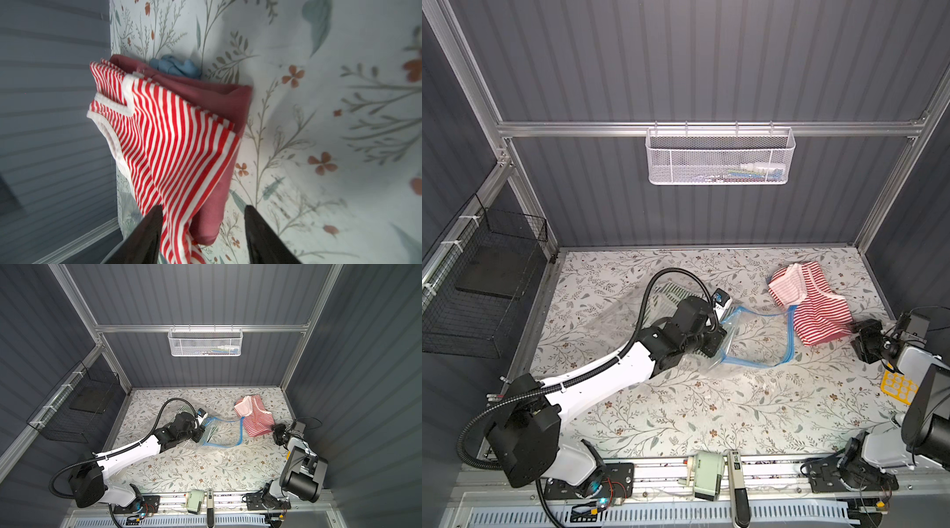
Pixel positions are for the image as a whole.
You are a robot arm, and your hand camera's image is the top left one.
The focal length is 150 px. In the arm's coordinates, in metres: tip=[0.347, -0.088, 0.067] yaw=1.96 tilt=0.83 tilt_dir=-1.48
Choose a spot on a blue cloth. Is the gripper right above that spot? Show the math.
Blue cloth: pixel (176, 65)
Spot straight below the gripper: (252, 178)
Offset right in the image: about -0.078 m
Offset up in the image: about 0.095 m
Image right, in the arm's axes = (cos(yaw), sin(yaw)) = (cos(1.96), sin(1.96)) = (-0.379, 0.925)
Image up, in the arm's axes = (-sin(yaw), cos(yaw)) = (-0.925, -0.379)
Move = offset right * image right + offset up * image up = -0.078 * (-0.379, 0.925) + 0.095 * (-0.925, -0.379) = (-0.058, -0.108) m
Goal = tip + move = (0.347, -0.088) + (-0.058, -0.108) = (0.289, -0.196) m
Distance to move = sqrt((-0.058)^2 + (-0.108)^2) = 0.123 m
Lined up (within 0.02 m)? 0.123 >= 0.02, so no
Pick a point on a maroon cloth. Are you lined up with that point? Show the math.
Maroon cloth: pixel (217, 102)
Spot straight below the gripper: (252, 178)
Offset right in the image: about -0.019 m
Offset up in the image: about 0.064 m
Image right, in the arm's axes = (cos(yaw), sin(yaw)) = (cos(1.96), sin(1.96)) = (-0.379, 0.925)
Image up, in the arm's axes = (-sin(yaw), cos(yaw)) = (-0.925, -0.379)
Move = offset right * image right + offset up * image up = -0.019 * (-0.379, 0.925) + 0.064 * (-0.925, -0.379) = (-0.052, -0.042) m
Goal = tip + move = (0.347, -0.088) + (-0.052, -0.042) = (0.295, -0.130) m
Distance to move = sqrt((-0.052)^2 + (-0.042)^2) = 0.067 m
Lined up (within 0.02 m)? 0.067 >= 0.02, so no
